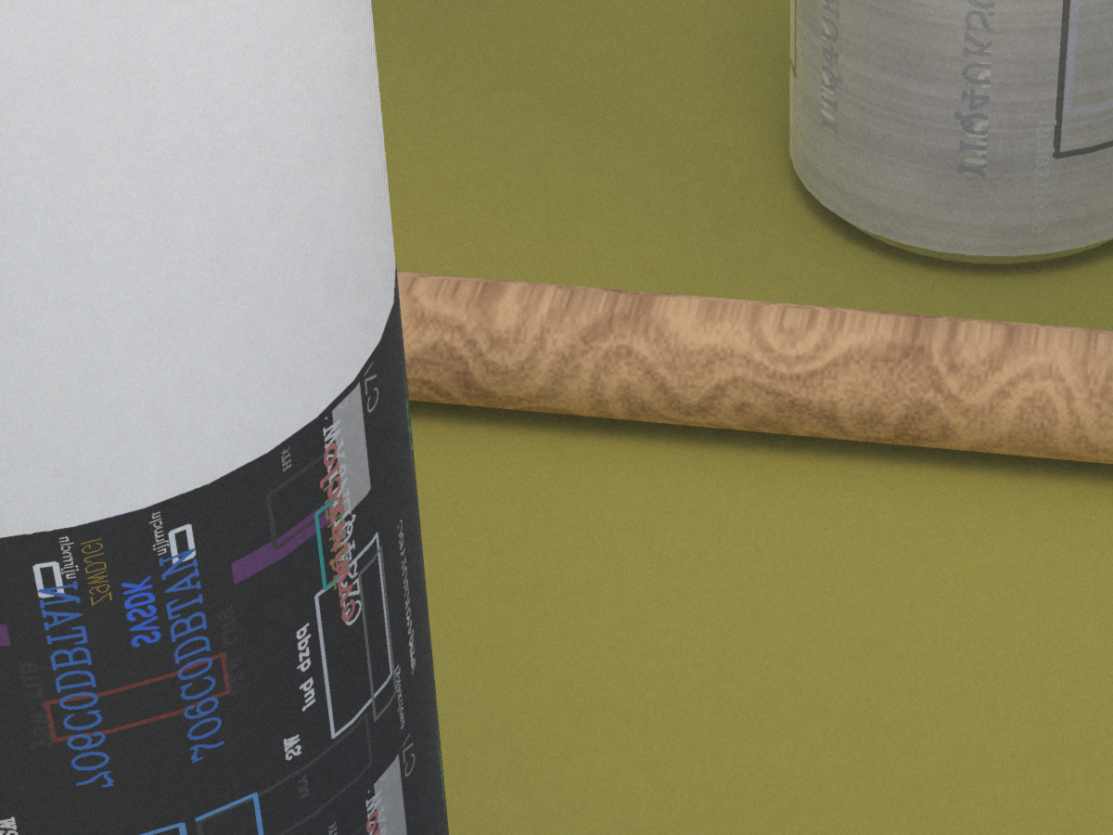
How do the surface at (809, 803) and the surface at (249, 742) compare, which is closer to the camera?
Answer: the surface at (249, 742)
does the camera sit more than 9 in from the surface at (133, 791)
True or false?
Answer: true
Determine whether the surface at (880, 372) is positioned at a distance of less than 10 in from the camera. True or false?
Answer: false
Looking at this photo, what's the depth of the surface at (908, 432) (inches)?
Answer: 21.8 in
